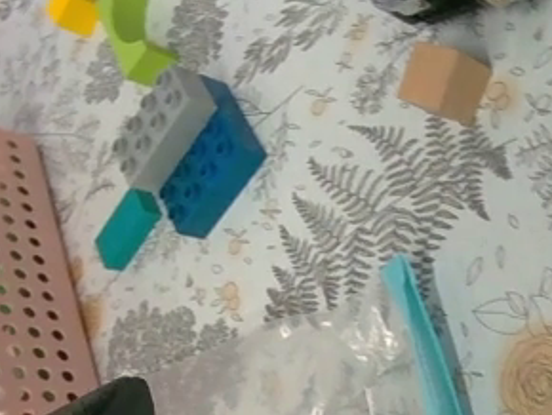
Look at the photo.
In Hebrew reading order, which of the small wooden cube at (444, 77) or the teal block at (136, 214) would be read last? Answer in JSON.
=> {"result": "the teal block"}
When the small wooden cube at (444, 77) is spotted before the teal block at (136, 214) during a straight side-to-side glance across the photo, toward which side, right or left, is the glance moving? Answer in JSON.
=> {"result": "left"}
